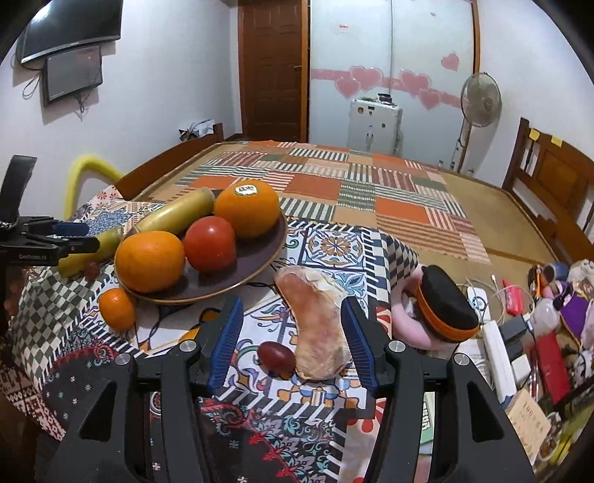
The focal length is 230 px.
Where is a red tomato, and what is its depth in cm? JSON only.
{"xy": [209, 242], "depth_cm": 17.6}
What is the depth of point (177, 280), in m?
0.172
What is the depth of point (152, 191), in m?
0.810
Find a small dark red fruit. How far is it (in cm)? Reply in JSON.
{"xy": [275, 356], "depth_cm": 13.8}
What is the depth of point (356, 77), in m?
1.493
